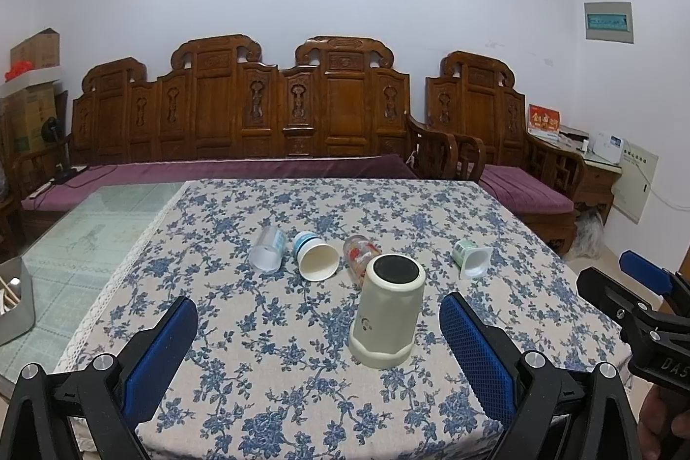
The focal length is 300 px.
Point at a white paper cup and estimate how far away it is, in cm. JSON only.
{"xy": [315, 256], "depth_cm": 50.6}
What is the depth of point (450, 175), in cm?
103.8
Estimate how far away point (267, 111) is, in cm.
151.3
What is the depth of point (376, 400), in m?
0.310
